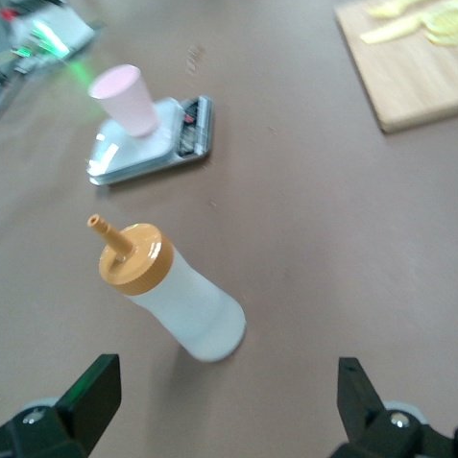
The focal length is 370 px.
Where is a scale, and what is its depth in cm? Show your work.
Location: (121, 157)
Opposite edges: (91, 154), (211, 121)
Size in pixels = √((211 - 91)² + (154 - 121)²) = 124 px
Physical size ≈ 20.4 cm
Distance = focal length × physical size / size in pixels = 370 × 20.4 / 124 = 60.9 cm
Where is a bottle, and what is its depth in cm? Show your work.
Location: (142, 265)
Opposite edges: (142, 306), (183, 259)
Size in pixels = √((183 - 142)² + (306 - 259)²) = 62 px
Physical size ≈ 4.7 cm
Distance = focal length × physical size / size in pixels = 370 × 4.7 / 62 = 28.0 cm
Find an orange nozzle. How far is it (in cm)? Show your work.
Location: (110, 234)
Opposite edges: (91, 216), (129, 254)
Size in pixels = √((129 - 91)² + (254 - 216)²) = 54 px
Physical size ≈ 3.7 cm
Distance = focal length × physical size / size in pixels = 370 × 3.7 / 54 = 25.4 cm
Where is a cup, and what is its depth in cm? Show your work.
Location: (121, 90)
Opposite edges: (104, 72), (157, 125)
Size in pixels = √((157 - 104)² + (125 - 72)²) = 75 px
Physical size ≈ 10.9 cm
Distance = focal length × physical size / size in pixels = 370 × 10.9 / 75 = 53.8 cm
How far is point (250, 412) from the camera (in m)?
0.333
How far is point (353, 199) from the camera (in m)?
0.431
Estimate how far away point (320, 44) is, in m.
0.639
